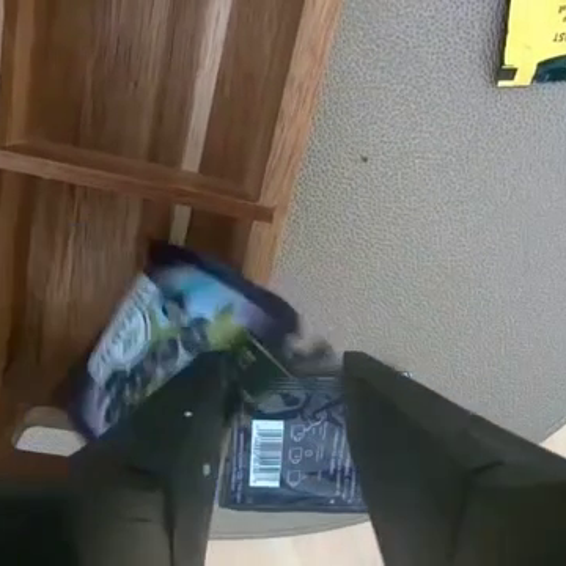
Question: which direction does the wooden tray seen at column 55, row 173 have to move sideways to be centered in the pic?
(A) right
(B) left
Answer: (A)

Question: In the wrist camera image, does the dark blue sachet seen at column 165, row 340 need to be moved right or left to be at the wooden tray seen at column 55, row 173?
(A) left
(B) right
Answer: (A)

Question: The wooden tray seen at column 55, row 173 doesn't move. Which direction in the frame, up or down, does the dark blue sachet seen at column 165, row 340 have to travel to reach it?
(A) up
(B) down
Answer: (A)

